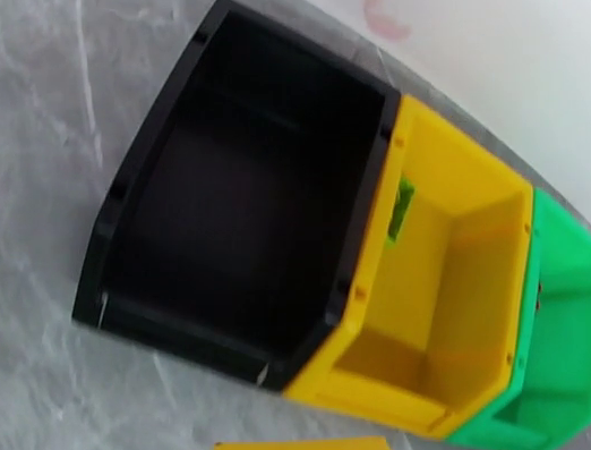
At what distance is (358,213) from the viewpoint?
0.774 ft

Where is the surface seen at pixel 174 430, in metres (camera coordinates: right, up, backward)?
(-0.071, -0.115, -0.249)

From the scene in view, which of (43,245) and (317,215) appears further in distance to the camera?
(317,215)

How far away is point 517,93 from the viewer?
0.36m

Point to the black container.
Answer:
(121, 244)

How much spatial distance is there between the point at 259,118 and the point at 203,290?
4.75 inches

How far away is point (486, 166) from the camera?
0.29 meters

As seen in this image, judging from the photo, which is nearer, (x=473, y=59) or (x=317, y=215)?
(x=317, y=215)

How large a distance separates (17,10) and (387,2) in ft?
0.90

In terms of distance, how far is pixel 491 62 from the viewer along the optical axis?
13.45 inches

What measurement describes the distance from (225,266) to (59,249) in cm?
10.1

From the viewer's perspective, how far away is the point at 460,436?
28.0 cm

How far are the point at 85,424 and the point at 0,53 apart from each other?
24.2 centimetres

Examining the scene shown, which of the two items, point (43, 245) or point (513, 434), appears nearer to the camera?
point (43, 245)

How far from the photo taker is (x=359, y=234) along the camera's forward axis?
233mm

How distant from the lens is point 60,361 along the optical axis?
0.23 metres

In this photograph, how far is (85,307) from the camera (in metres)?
0.21

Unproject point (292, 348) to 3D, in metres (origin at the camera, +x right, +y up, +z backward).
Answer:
(-0.002, -0.062, -0.235)

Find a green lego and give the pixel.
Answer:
(402, 204)
